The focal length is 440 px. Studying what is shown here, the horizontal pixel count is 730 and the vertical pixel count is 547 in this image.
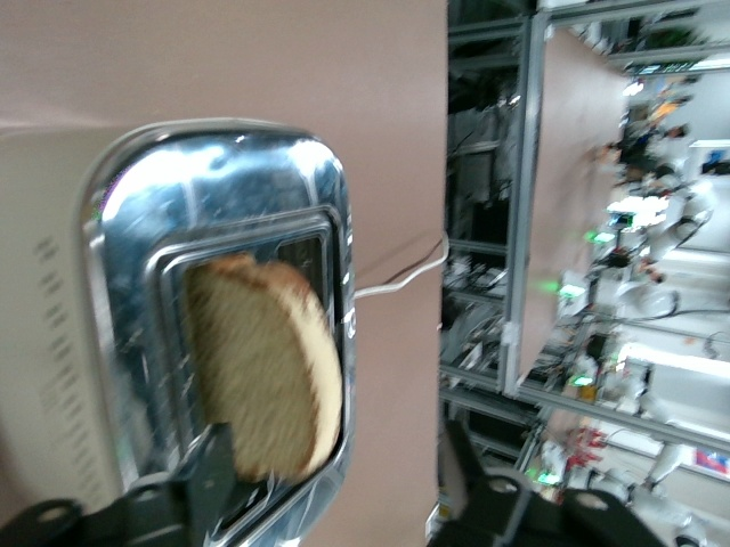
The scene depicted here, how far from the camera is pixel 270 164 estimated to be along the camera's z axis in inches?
7.97

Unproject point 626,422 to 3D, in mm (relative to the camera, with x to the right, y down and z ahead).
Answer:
(811, 460, 1369)

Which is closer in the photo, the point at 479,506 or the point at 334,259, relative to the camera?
the point at 479,506

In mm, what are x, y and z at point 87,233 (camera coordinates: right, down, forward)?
(-95, -14, 148)

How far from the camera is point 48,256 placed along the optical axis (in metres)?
0.16

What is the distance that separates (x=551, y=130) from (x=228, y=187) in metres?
1.39

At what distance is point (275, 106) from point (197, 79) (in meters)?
0.09

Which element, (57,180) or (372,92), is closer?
(57,180)

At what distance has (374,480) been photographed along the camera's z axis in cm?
73.5

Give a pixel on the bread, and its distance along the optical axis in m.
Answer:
(262, 376), 0.192 m

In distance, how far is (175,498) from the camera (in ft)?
0.36

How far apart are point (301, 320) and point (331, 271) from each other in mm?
82

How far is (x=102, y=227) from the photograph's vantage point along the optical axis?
0.489 ft

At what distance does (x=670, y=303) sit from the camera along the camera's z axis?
170.5cm

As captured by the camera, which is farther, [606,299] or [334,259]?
[606,299]

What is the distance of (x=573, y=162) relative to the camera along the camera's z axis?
68.03 inches

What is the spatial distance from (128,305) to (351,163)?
42.6cm

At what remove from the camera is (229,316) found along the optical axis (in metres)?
0.19

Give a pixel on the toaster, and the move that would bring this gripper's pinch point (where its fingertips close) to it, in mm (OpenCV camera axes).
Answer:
(217, 182), offset (-51, -98, 17)
